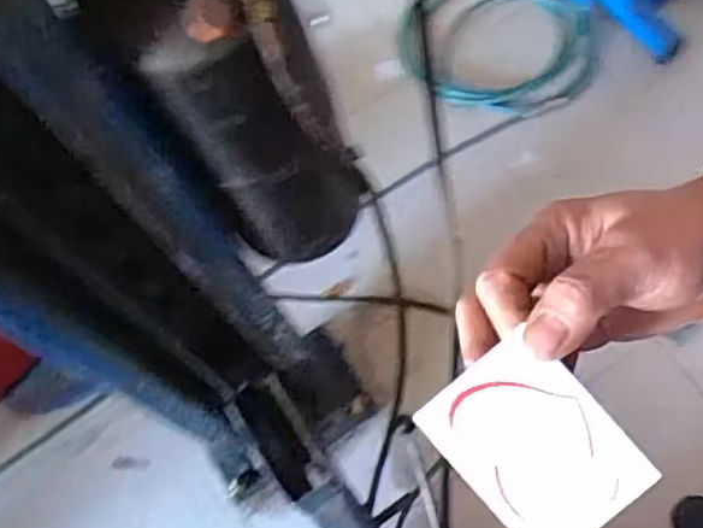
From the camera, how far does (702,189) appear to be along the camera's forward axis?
0.31 meters

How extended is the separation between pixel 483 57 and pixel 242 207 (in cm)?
109.7

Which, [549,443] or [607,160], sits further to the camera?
[607,160]

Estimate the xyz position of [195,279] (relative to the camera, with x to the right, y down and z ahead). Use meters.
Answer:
(-0.165, 0.017, 0.856)

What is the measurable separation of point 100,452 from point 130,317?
2.318 ft

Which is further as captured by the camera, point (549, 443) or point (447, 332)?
point (447, 332)

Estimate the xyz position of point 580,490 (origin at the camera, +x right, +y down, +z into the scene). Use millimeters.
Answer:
(89, 88, 284)

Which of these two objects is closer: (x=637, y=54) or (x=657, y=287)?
(x=657, y=287)

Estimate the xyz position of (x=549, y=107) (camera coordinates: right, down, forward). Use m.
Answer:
(0.456, -0.358, 1.694)

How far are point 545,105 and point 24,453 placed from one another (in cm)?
126.8

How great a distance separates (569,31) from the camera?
65.93 inches

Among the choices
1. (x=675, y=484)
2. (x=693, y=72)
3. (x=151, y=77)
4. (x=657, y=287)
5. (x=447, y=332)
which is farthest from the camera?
(x=693, y=72)

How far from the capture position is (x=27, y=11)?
1.763 ft

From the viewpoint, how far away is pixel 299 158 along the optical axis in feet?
2.56

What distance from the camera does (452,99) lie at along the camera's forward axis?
167.9 cm

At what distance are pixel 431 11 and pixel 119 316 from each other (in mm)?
1210

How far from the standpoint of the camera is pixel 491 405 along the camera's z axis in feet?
0.95

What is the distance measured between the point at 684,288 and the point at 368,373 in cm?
128.8

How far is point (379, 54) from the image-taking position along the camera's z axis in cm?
186.9

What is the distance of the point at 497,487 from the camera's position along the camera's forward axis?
290 millimetres

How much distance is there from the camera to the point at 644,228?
0.937 ft

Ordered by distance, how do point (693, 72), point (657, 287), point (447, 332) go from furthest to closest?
1. point (693, 72)
2. point (447, 332)
3. point (657, 287)

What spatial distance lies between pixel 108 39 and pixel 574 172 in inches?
49.60
